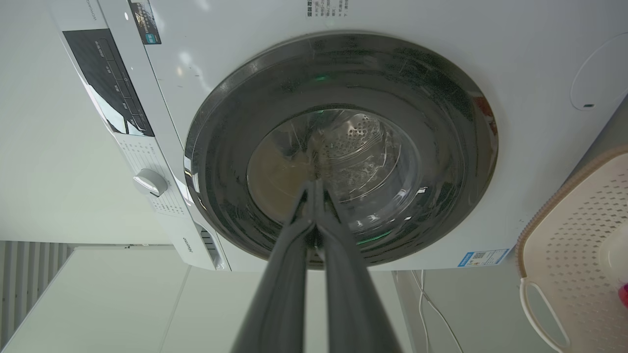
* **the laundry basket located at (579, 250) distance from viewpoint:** 403 millimeters
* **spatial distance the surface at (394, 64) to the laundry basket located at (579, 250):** 476 millimeters
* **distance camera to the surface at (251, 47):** 299 millimeters
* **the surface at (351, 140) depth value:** 427 millimeters
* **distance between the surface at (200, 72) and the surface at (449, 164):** 386 millimeters
